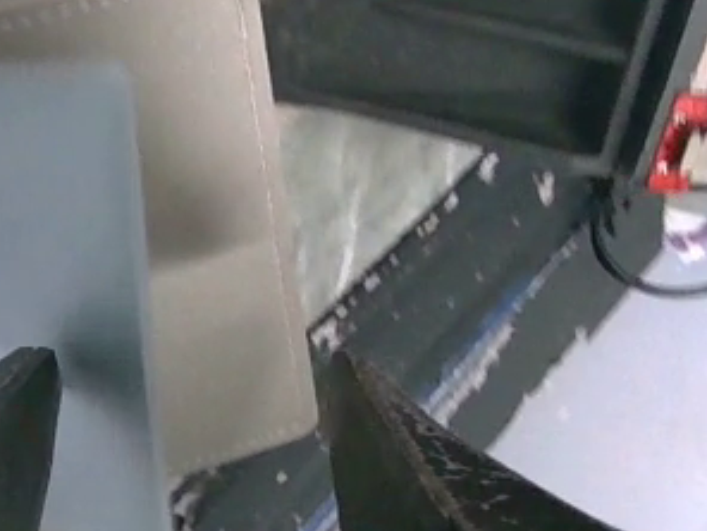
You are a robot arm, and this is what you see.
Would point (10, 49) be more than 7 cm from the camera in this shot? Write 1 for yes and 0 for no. 1
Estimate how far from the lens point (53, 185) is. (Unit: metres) 0.13
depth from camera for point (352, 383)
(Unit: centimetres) 13
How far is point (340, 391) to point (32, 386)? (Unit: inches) 2
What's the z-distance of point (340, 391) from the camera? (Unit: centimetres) 14
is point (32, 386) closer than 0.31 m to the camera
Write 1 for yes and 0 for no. 1
